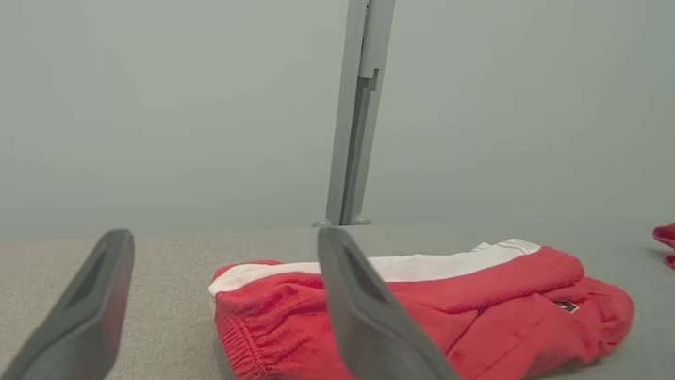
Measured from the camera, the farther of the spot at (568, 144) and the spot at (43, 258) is the spot at (568, 144).
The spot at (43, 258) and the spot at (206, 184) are 358 mm apart.
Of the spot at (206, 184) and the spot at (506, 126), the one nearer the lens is the spot at (206, 184).
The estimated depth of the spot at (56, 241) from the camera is 411 mm.
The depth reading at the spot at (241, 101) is 707 mm.
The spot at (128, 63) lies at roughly 624 mm from the camera.
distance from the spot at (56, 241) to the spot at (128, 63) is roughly 317 mm
